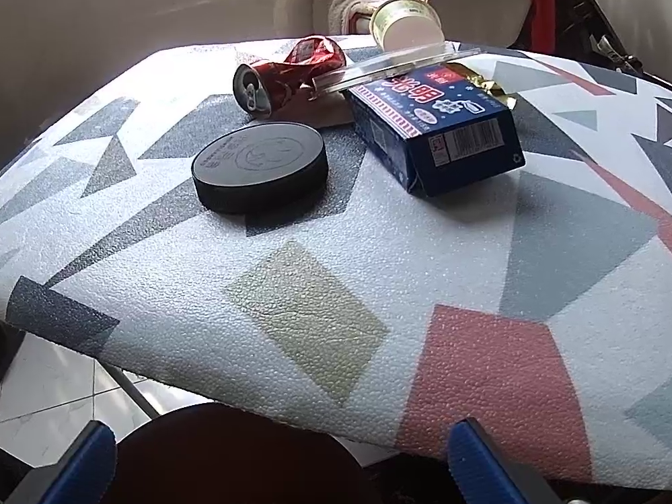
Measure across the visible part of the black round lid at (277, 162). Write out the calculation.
Physical size ≈ 8.6 cm
Opposite edges: (194, 183), (325, 151)
Size in the image = √((325 − 194)² + (183 − 151)²) = 135 px
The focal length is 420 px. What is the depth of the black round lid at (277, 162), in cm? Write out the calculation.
Distance = focal length × physical size ÷ size in the image = 420 × 8.6 ÷ 135 = 26.8 cm
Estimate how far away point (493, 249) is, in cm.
19.7
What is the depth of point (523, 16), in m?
0.711
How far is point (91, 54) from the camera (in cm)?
101.1
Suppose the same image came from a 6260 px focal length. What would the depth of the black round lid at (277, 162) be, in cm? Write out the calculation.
Distance = focal length × physical size ÷ size in the image = 6260 × 8.6 ÷ 135 = 398.8 cm
